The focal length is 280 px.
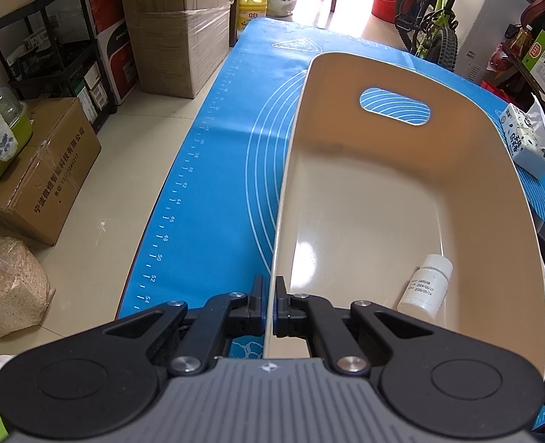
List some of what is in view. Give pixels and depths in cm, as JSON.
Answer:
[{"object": "bicycle", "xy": [436, 19], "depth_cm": 70.9}, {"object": "black shelf rack", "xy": [54, 54], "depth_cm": 53.1}, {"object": "small white bottle", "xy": [426, 286], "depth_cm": 21.7}, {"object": "beige bin", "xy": [364, 202], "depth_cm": 28.3}]

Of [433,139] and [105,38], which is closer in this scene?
[433,139]

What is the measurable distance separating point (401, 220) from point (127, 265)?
659 mm

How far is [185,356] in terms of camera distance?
0.061 metres

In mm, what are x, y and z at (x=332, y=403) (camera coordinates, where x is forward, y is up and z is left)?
(48, -37, -12)

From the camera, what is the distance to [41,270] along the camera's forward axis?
57.4 cm

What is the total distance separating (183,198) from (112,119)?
886 millimetres

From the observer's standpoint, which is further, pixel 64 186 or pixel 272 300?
pixel 64 186

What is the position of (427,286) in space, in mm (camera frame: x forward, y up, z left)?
(216, -58, -136)

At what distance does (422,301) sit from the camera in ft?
0.686

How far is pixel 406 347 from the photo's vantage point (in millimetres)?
63

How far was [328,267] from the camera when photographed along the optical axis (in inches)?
9.71

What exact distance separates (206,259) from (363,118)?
0.688 ft

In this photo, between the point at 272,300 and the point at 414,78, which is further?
the point at 414,78

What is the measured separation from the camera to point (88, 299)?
0.609 meters

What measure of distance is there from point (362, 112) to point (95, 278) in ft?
2.385

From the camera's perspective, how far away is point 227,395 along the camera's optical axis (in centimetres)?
4.9

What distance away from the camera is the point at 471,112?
8.77 inches
